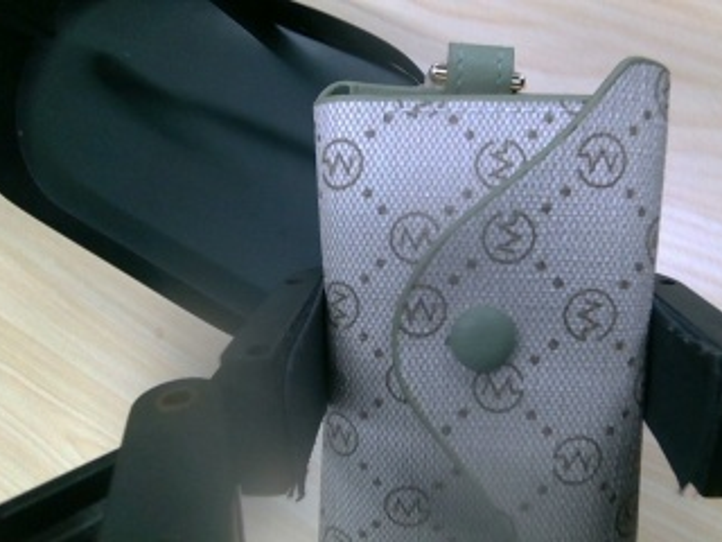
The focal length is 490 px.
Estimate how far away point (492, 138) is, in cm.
7.4
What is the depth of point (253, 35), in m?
0.261
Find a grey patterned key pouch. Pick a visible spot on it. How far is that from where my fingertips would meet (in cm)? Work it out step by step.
Where the fingertips would meet: at (468, 299), depth ≈ 11.2 cm
Grey patterned key pouch: at (495, 339), depth ≈ 7.6 cm
Ahead = object depth − fingertip depth = 7.6 − 11.2 = -3.6 cm
Right of the fingertips ≈ 0.1 cm
Down from the fingertips ≈ 0.4 cm
Straight-line distance = √(ahead² + right² + down²) = √((-3.6)² + 0.1² + 0.4²) = 3.6 cm
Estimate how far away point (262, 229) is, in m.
0.255
